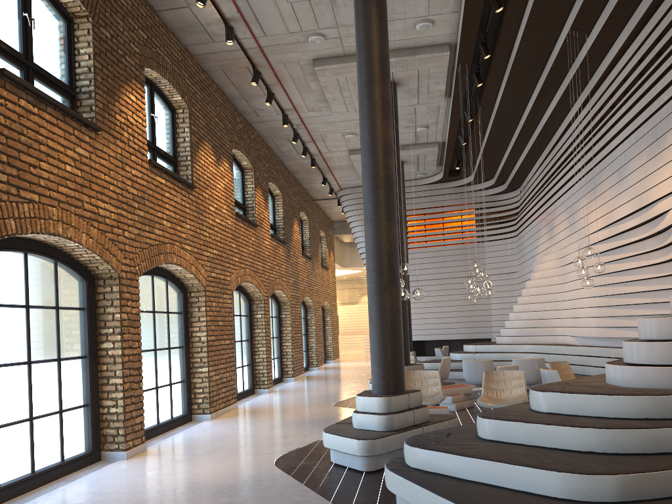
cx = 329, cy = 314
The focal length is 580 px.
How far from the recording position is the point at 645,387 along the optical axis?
171 inches

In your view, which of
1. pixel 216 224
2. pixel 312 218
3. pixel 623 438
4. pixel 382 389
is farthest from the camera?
pixel 312 218

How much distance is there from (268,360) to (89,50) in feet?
26.9

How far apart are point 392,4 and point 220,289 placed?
5.43 metres

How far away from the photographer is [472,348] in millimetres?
13528

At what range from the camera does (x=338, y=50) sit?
980 centimetres

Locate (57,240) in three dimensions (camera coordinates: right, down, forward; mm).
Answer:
(-2822, -769, 6006)

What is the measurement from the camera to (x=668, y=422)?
387 cm

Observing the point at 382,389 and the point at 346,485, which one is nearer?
the point at 346,485

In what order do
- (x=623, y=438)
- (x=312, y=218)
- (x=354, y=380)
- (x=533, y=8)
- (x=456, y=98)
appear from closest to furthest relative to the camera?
(x=623, y=438)
(x=533, y=8)
(x=456, y=98)
(x=354, y=380)
(x=312, y=218)

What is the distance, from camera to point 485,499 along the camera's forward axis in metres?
3.58

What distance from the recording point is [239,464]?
253 inches

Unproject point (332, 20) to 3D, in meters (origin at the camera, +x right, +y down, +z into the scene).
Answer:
(0.05, -4.48, 8.82)

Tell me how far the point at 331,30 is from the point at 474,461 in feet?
24.9

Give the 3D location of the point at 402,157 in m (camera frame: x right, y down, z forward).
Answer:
(2.00, -4.28, 15.79)

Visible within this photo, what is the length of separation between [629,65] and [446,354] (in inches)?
400

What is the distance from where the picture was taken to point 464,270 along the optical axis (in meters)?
18.4

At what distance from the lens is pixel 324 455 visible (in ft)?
22.1

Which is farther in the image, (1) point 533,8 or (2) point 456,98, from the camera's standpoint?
(2) point 456,98

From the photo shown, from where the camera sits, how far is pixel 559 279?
12.1 meters

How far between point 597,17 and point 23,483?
29.9 ft

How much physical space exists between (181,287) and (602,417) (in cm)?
712

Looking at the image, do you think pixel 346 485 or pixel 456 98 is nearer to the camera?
pixel 346 485
